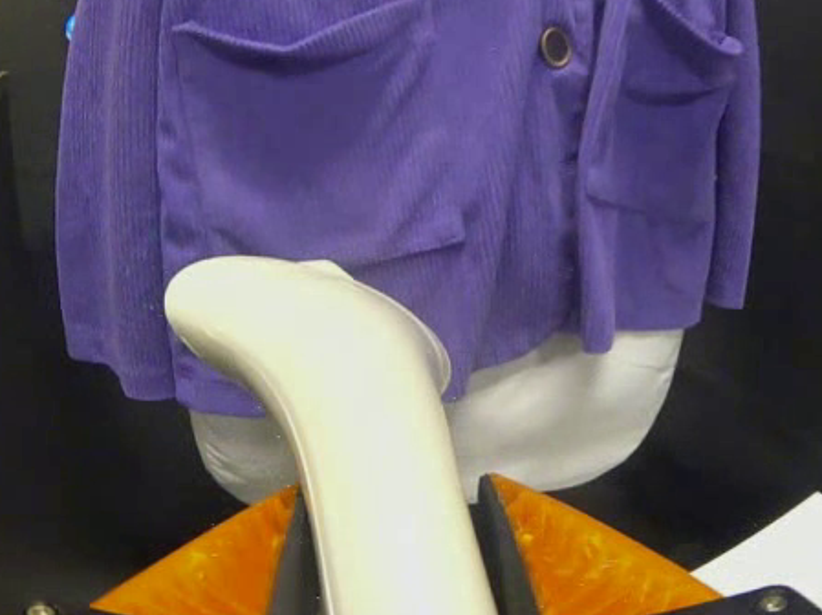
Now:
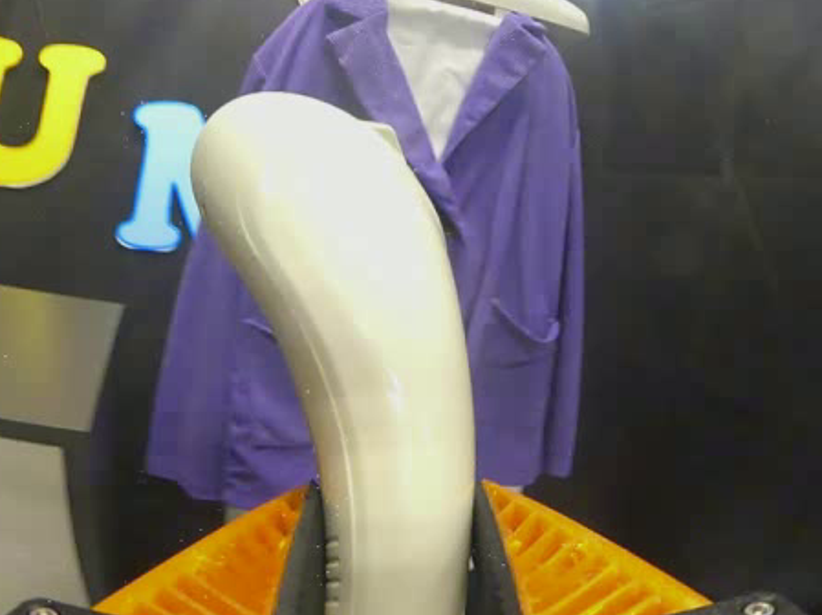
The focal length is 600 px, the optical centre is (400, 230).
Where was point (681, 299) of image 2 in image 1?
[819, 76]
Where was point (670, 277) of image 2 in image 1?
[800, 49]
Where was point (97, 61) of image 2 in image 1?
out of view
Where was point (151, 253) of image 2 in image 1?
hidden
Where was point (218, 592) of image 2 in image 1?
on the gripper
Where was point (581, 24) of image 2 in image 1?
out of view
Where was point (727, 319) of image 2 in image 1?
out of view
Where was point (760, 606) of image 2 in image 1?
on the gripper
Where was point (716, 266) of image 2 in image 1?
out of view
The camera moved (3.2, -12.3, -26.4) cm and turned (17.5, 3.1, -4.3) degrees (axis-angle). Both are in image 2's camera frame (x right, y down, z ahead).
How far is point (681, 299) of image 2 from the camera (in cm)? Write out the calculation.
Same point in image 1: (819, 76)
Lens distortion: too large to triangulate
Estimated depth ~ 92.9 cm
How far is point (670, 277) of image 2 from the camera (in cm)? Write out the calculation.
Same point in image 1: (800, 49)
Lens distortion: too large to triangulate
Estimated depth ~ 96.4 cm
